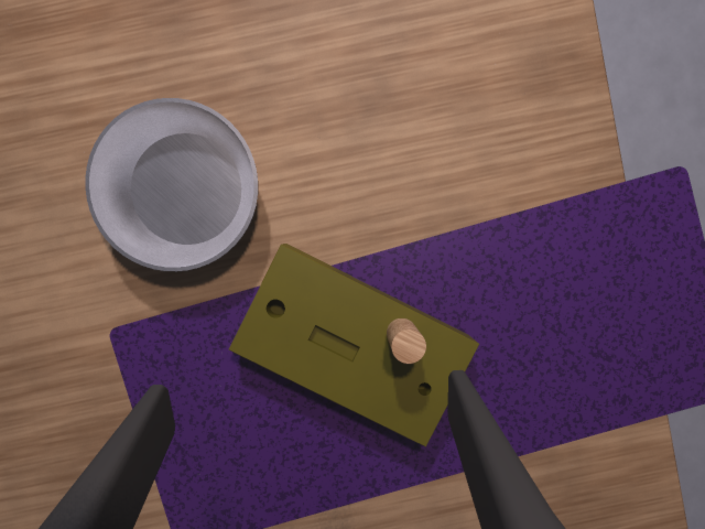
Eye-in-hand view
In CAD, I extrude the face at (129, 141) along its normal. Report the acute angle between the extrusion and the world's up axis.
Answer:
60 deg
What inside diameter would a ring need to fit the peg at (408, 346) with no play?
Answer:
24 mm
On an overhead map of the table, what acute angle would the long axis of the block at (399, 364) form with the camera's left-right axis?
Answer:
27 deg
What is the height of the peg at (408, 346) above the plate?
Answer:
48 mm
